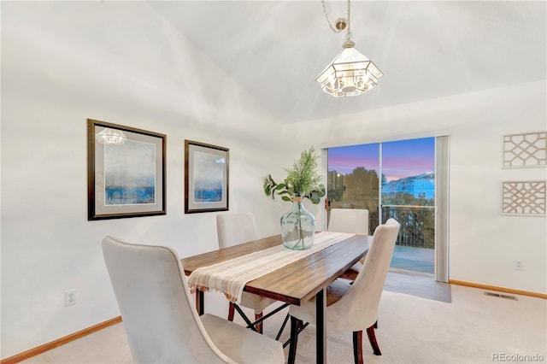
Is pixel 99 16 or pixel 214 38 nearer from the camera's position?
pixel 99 16

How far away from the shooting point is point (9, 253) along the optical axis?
5.79 feet

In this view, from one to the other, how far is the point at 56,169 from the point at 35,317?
1.09 metres

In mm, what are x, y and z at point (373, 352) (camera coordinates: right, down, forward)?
(741, 1269, 1900)

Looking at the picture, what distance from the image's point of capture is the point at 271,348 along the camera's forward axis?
3.89ft

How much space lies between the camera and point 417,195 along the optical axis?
371 cm

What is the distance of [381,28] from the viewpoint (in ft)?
8.27

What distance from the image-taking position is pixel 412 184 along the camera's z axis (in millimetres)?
3742

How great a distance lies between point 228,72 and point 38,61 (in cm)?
206

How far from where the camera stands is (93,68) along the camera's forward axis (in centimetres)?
219

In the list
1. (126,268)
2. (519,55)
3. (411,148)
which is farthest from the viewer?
(411,148)

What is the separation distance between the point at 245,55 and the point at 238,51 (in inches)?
4.5

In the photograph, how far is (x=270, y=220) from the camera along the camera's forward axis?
14.5 feet

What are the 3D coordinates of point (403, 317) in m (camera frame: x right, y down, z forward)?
(1.24, 1.29, 2.42)

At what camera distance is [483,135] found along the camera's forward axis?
3.15 metres

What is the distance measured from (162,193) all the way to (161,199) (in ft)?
0.21

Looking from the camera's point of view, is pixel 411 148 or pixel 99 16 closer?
pixel 99 16

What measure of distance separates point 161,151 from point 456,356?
3.10m

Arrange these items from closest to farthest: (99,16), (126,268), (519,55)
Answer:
(126,268) → (99,16) → (519,55)

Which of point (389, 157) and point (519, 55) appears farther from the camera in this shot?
point (389, 157)

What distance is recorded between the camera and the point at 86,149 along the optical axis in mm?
2139

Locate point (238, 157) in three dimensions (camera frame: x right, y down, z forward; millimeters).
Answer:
(-509, -358, 3756)

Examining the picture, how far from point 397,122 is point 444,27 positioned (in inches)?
56.3
